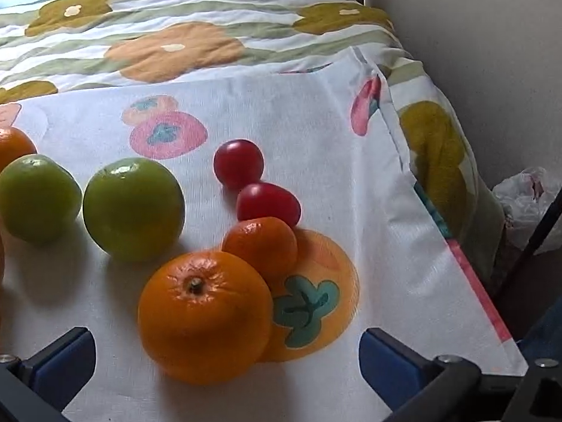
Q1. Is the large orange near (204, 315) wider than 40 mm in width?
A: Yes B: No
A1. A: Yes

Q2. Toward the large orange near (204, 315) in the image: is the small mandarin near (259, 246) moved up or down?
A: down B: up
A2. A: down

